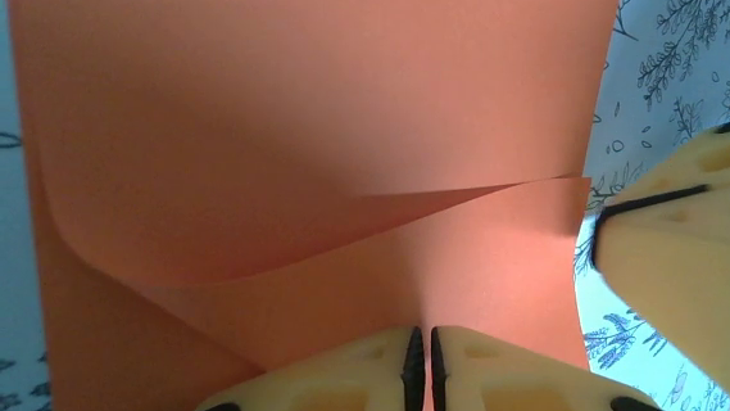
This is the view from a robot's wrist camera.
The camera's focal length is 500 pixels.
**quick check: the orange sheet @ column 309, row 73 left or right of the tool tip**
left

